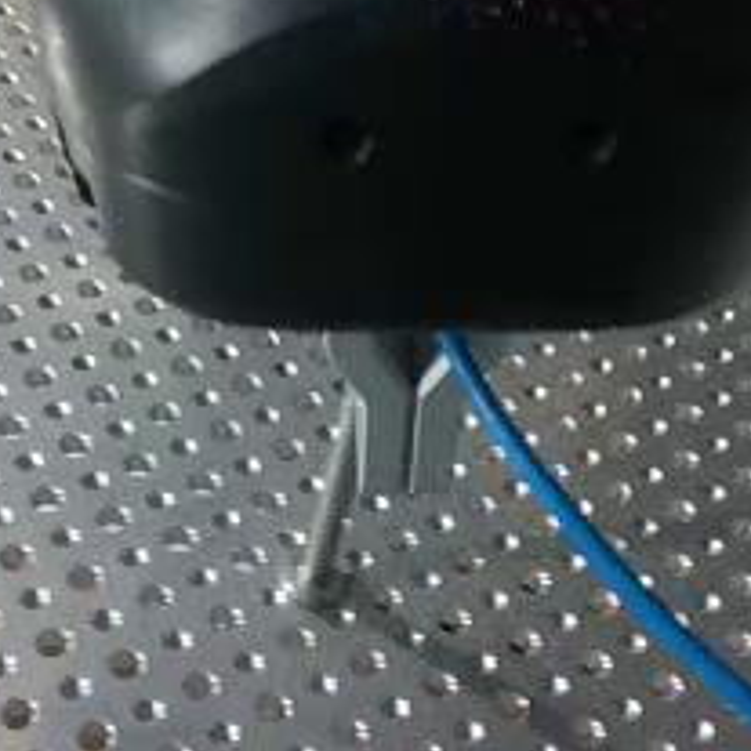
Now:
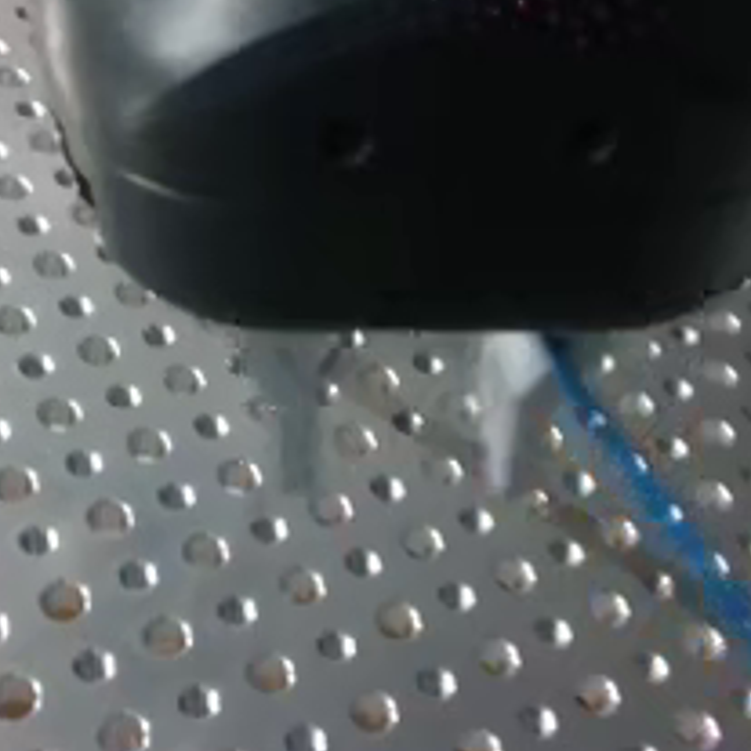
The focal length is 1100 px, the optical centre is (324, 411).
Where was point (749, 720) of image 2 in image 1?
out of view
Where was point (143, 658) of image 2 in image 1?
out of view
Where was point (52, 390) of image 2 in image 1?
[126, 638]
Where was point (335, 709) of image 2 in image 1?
out of view
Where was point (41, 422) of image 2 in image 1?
[120, 668]
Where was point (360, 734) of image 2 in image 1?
out of view
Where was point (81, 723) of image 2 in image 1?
out of view
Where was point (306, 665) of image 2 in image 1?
out of view
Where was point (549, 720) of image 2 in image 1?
out of view
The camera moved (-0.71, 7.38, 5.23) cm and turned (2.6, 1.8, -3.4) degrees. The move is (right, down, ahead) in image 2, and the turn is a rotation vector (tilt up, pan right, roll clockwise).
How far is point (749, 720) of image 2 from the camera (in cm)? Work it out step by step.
In image 1: out of view, so can't triangulate
Depth by eye ~ 21.6 cm
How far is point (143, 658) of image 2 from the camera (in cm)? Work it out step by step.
In image 1: out of view, so can't triangulate
Depth by eye ~ 20.0 cm
